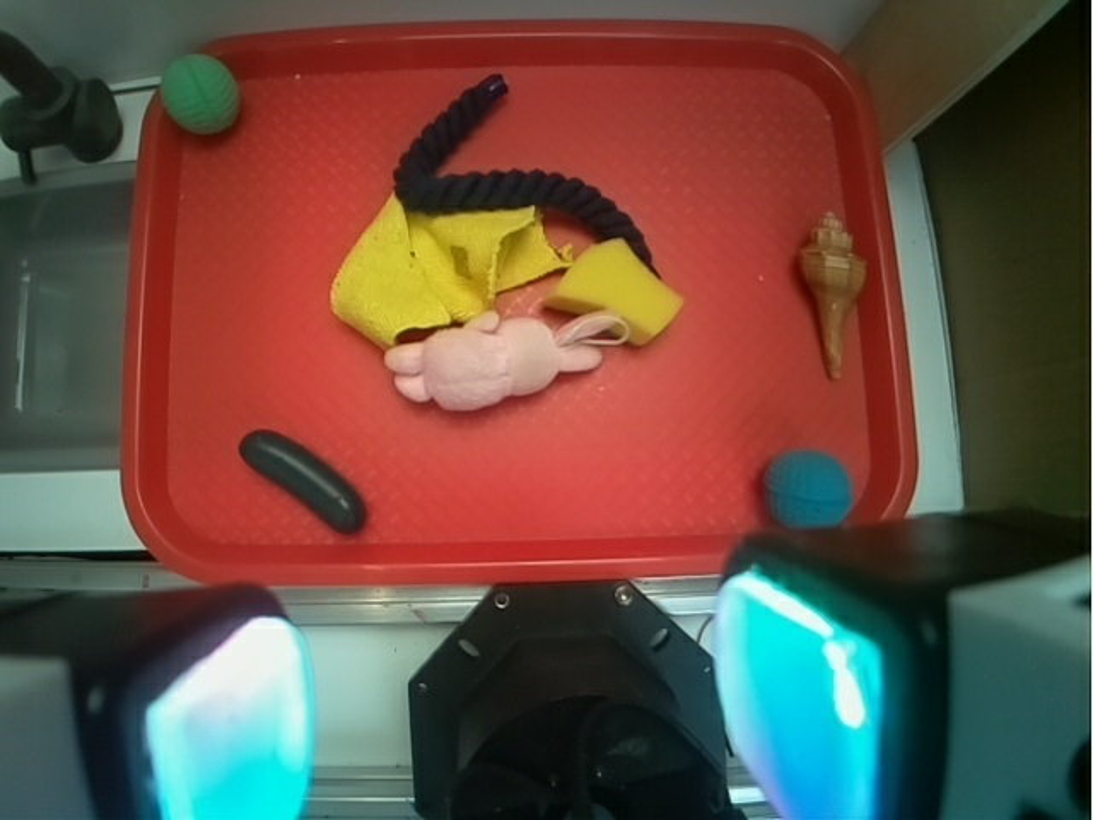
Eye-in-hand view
Does the green ball seen at (x=200, y=93) surpass 3.6 inches in width?
(1) No
(2) Yes
(1) No
Length of the straight line joining the pink plush seen at (x=485, y=364) and the seashell seen at (x=834, y=281)?
(1) 43.7 inches
(2) 23.9 inches
(3) 13.1 inches
(4) 7.2 inches
(4) 7.2 inches
